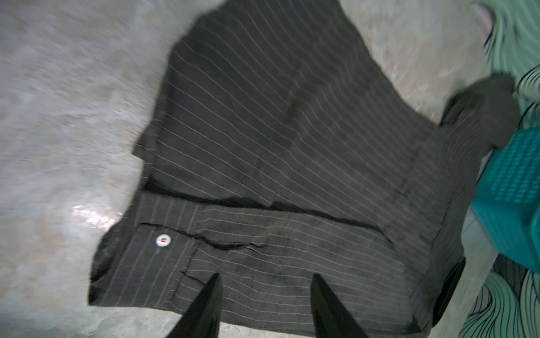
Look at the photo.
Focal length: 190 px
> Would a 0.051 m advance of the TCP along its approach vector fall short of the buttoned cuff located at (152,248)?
yep
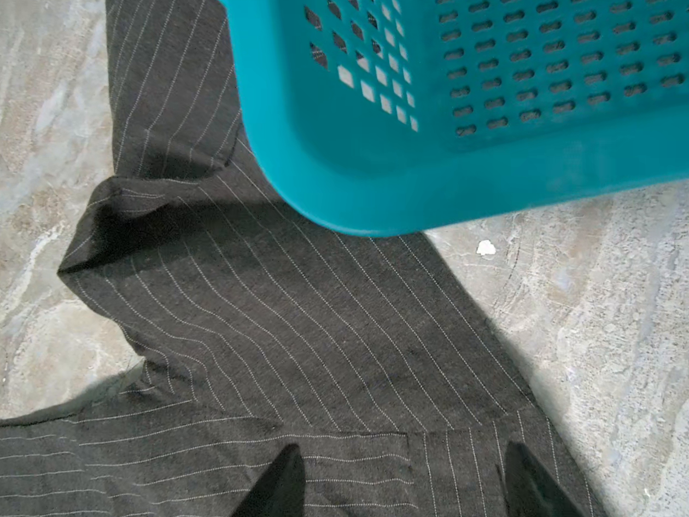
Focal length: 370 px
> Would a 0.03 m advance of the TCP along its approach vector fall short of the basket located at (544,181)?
nope
